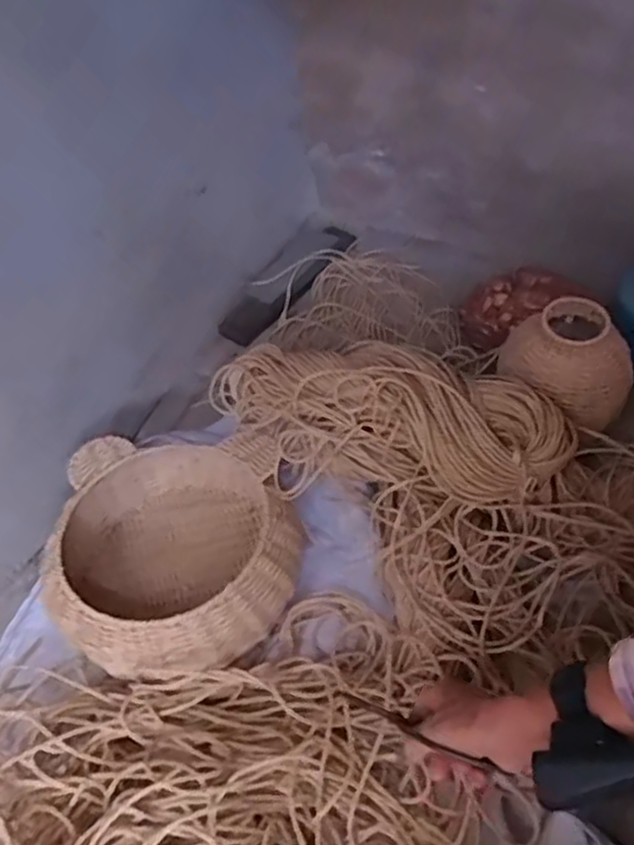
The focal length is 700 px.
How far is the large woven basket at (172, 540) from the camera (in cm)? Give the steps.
Edges: (44, 554), (302, 554)
Actual span ≈ 33.4 cm
Span in the image = 302 − 44 = 258 px
Depth = focal length × actual span / span in the image = 700 × 33.4 / 258 = 90.6 cm
